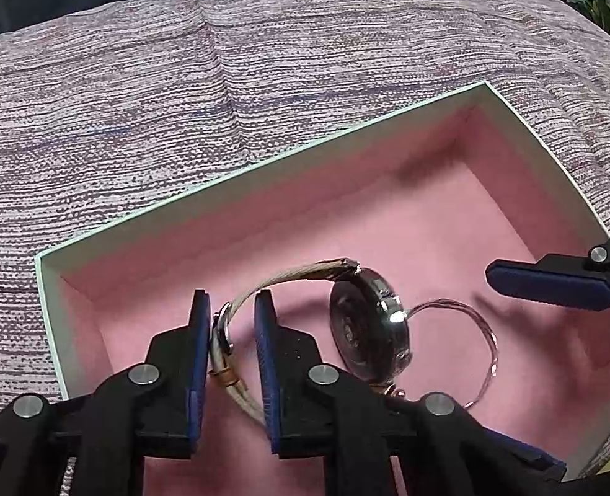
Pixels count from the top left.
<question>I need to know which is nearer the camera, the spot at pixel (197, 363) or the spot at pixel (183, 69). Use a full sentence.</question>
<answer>Of the spot at pixel (197, 363) and the spot at pixel (183, 69), the lower depth value goes to the spot at pixel (197, 363).</answer>
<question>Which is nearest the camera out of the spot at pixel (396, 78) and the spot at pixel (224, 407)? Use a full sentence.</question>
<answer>In this photo, of the spot at pixel (396, 78) and the spot at pixel (224, 407), the one closer to the camera is the spot at pixel (224, 407).</answer>
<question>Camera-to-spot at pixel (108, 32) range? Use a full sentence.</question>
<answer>The depth of the spot at pixel (108, 32) is 8.4 inches.</answer>
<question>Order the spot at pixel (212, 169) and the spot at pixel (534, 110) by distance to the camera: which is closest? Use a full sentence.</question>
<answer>In the depth comparison of the spot at pixel (212, 169) and the spot at pixel (534, 110), the closer one is the spot at pixel (212, 169).</answer>
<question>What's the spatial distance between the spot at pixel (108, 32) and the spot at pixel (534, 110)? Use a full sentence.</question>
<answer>The spot at pixel (108, 32) and the spot at pixel (534, 110) are 12.0 inches apart.</answer>
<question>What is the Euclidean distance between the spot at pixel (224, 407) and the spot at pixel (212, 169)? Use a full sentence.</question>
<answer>The distance separating the spot at pixel (224, 407) and the spot at pixel (212, 169) is roughly 4.2 inches.</answer>
